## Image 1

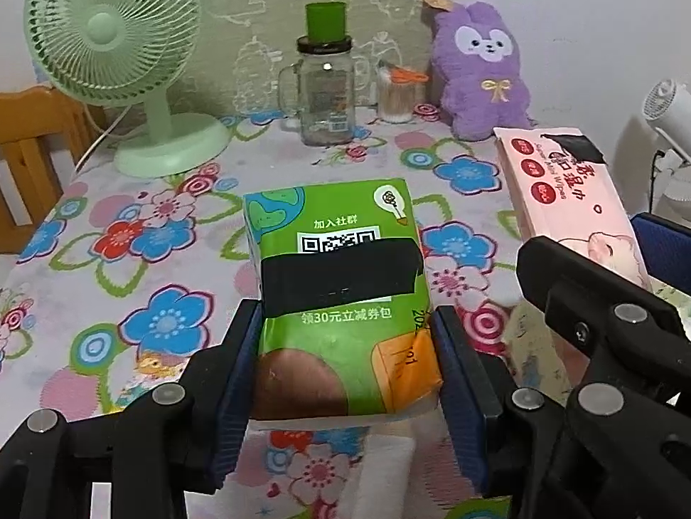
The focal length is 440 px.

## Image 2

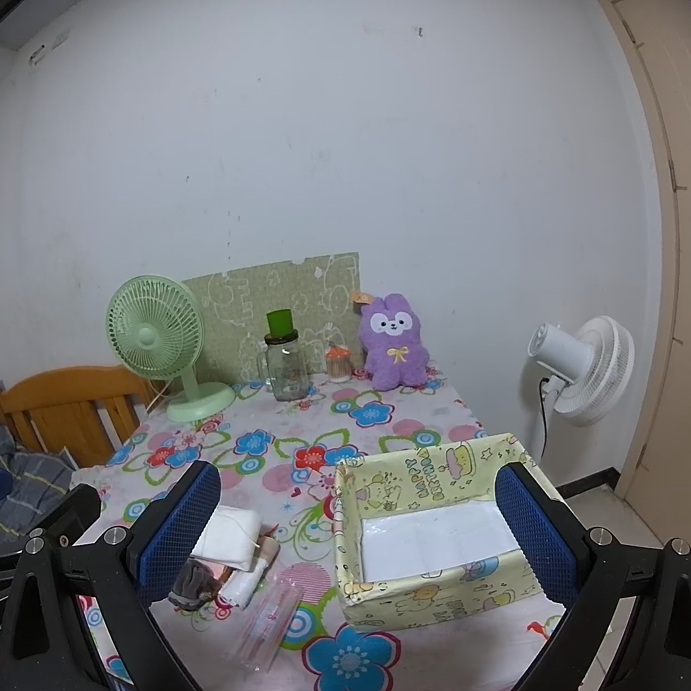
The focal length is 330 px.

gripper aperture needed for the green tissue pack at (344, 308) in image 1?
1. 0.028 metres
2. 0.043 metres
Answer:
2
